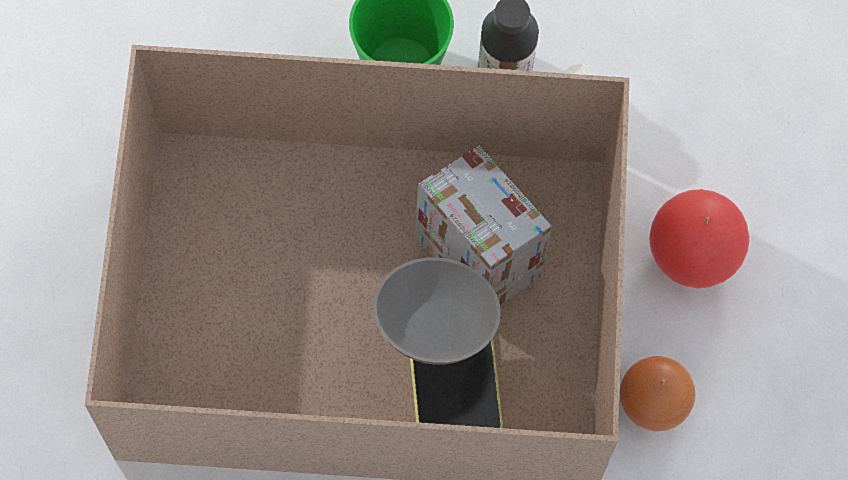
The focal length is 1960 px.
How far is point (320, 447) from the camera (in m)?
1.540
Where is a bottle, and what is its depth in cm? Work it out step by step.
Location: (509, 37)
Edges: (481, 32), (537, 36)
Span in the image = √((537 − 481)² + (36 − 32)²) = 56 px
Real span ≈ 4.8 cm
Distance from the camera = focal length × real span ÷ span in the image = 1960 × 4.8 ÷ 56 = 168.0 cm
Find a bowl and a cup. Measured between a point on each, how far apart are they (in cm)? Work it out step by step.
Bowl: pixel (436, 310), depth ≈ 161.0 cm
Cup: pixel (401, 30), depth ≈ 175.0 cm
Offset in the image plane ≈ 24.7 cm
Depth offset = 175.0 − 161.0 = 14.0 cm
Total distance = √(offset in the image plane² + depth offset²) = √(24.7² + 14.0²) = 28.4 cm
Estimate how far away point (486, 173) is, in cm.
161.9
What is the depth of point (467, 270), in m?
1.606
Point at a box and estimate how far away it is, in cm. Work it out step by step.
Location: (482, 223)
Edges: (448, 258), (521, 192)
Span in the image = √((521 − 448)² + (258 − 192)²) = 98 px
Real span ≈ 8.4 cm
Distance from the camera = focal length × real span ÷ span in the image = 1960 × 8.4 ÷ 98 = 168.0 cm
